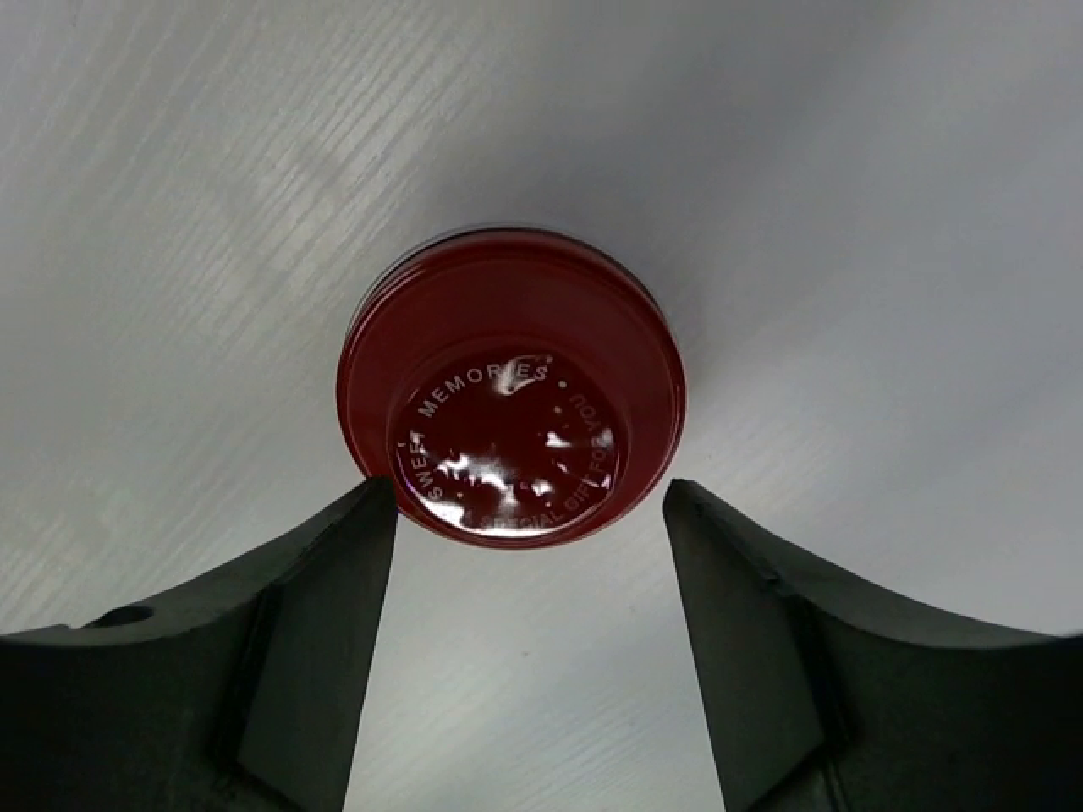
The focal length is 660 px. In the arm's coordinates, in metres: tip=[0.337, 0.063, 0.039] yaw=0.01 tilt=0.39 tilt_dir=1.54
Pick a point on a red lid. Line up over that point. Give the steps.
Red lid: pixel (508, 406)
Going straight down, the gripper lands at: (535, 493)
Error right in the image ≈ -0.006 m
Error up in the image ≈ 0.022 m
Image right, in the arm's axes = (cos(yaw), sin(yaw)) = (cos(0.01), sin(0.01)) = (1.000, 0.010)
Image up, in the arm's axes = (-sin(yaw), cos(yaw)) = (-0.010, 1.000)
Move = error right * image right + error up * image up = -0.006 * (1.000, 0.010) + 0.022 * (-0.010, 1.000) = (-0.006, 0.022) m
New position = tip + move = (0.337, 0.063) + (-0.006, 0.022) = (0.331, 0.085) m
Length of the move = sqrt((-0.006)^2 + 0.022^2) = 0.023 m
Lined up before the move (within 0.02 m)? 0.023 >= 0.02, so no
